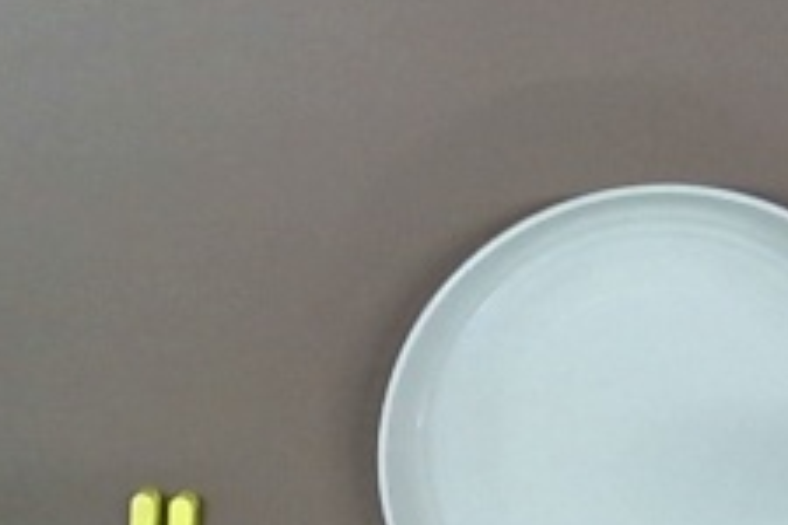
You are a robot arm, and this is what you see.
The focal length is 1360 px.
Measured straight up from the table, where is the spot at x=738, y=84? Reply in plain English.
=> Measured up from the table, the spot at x=738, y=84 is at 0.0 cm.
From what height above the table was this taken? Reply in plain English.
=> The lens's height over the table is 47.6 cm.
